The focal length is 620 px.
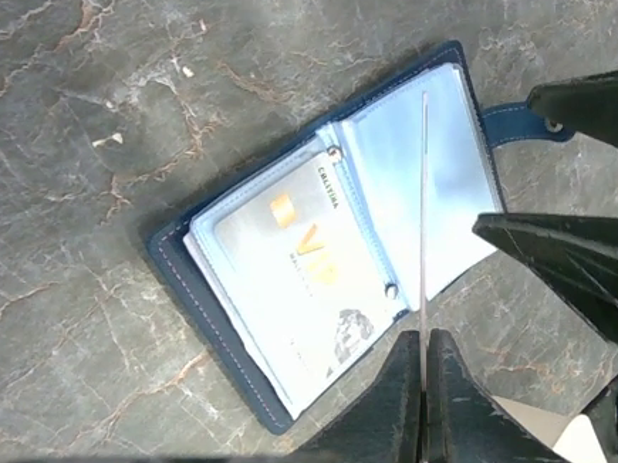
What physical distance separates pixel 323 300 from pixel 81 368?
8.8cm

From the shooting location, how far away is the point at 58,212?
7.95 inches

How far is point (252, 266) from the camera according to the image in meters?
0.23

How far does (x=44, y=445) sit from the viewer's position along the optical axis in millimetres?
212

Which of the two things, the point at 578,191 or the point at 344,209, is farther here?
the point at 578,191

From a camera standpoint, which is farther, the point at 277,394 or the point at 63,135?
the point at 277,394

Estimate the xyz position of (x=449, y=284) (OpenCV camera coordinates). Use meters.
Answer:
(0.072, 0.027, 0.307)

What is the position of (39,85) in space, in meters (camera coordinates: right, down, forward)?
(-0.074, -0.041, 0.194)

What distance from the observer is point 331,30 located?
24.2 cm

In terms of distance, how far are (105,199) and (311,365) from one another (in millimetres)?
101

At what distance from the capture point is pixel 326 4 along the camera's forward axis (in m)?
0.24

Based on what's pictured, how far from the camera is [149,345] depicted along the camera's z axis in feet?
0.74

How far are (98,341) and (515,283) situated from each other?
0.22 metres

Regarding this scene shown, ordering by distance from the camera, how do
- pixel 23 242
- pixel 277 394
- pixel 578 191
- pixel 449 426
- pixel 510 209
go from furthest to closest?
pixel 578 191 → pixel 510 209 → pixel 277 394 → pixel 23 242 → pixel 449 426

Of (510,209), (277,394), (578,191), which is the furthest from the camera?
(578,191)

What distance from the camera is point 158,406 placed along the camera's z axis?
0.23 meters

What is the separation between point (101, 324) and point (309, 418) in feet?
0.33

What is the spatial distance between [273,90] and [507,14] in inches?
5.43

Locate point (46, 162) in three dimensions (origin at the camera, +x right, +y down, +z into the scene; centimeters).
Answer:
(-7.4, -2.0, 19.8)

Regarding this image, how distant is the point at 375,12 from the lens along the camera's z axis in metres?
0.25

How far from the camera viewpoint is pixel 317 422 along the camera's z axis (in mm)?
275

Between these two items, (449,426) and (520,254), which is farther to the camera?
(520,254)

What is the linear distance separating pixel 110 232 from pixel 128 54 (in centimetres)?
5.5
